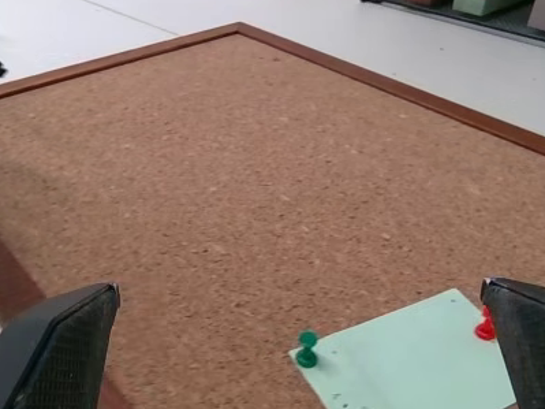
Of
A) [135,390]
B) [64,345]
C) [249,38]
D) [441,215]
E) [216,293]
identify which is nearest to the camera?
[64,345]

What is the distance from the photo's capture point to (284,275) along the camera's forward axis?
0.213m

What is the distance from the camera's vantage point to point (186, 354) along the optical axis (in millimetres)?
178

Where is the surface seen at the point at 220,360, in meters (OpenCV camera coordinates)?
(-0.017, 0.052, 0.177)

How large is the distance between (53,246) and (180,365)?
8.6cm

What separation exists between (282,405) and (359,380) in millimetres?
27

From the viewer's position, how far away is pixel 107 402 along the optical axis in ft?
0.523

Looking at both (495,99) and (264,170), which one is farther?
(495,99)

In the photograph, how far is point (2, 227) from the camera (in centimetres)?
23.2

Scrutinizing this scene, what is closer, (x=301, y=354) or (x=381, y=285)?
(x=301, y=354)

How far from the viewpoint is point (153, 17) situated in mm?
518

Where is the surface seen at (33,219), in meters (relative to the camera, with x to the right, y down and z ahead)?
(-0.108, 0.007, 0.237)

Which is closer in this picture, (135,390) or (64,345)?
(64,345)

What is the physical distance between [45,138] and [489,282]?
0.265 metres

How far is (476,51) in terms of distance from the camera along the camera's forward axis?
463mm

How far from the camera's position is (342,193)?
0.860 ft

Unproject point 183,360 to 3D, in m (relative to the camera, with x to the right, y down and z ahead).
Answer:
(-0.030, 0.052, 0.176)

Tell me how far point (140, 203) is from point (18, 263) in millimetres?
61

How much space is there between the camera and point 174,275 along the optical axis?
21.0 cm

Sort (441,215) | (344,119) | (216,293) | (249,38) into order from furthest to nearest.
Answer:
(249,38) → (344,119) → (441,215) → (216,293)

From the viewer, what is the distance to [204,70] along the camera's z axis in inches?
15.25

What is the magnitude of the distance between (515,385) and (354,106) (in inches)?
10.52

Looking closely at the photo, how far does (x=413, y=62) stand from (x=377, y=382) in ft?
1.064
